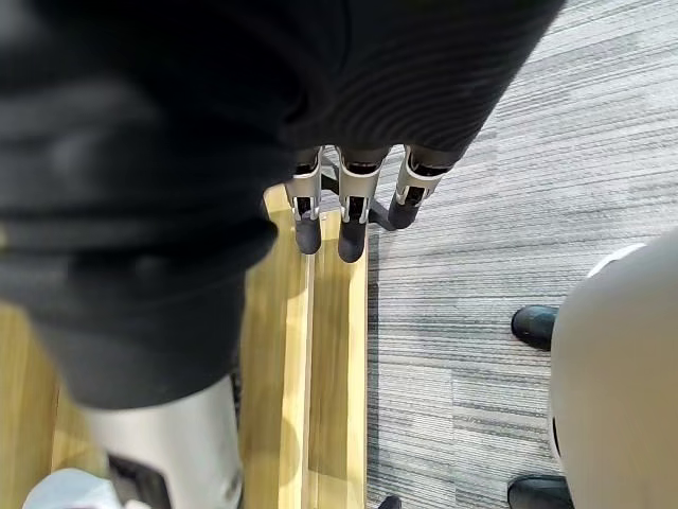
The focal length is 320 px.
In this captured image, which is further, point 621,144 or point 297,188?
point 621,144

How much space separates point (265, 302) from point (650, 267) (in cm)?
36.4

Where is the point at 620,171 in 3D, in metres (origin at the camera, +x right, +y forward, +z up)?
(0.437, 0.474, 0.147)

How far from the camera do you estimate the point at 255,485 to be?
0.389 meters

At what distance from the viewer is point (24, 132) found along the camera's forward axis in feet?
0.116

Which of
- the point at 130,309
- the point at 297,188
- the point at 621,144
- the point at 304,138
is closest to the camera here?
the point at 130,309

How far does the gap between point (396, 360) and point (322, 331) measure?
16.1cm

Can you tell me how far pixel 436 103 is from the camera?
6.5 centimetres

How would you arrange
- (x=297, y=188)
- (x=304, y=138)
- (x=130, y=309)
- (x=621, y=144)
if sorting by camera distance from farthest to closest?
(x=621, y=144) → (x=297, y=188) → (x=304, y=138) → (x=130, y=309)

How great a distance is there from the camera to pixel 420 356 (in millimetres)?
586

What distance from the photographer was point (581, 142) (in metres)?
0.504

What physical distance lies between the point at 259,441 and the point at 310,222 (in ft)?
1.143

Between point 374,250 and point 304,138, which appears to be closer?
point 304,138

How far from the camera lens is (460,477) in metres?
0.527

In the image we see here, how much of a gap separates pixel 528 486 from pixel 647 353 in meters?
0.464

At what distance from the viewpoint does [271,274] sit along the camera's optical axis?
42.3 centimetres

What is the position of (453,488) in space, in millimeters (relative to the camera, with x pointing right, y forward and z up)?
(206, 530, -365)

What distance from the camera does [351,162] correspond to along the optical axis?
0.397 feet

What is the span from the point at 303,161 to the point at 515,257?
1.711ft

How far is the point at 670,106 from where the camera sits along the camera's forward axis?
0.453 meters

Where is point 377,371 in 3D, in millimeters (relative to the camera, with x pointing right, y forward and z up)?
(93, 626, -202)

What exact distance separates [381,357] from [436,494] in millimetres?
239

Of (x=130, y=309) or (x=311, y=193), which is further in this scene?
(x=311, y=193)
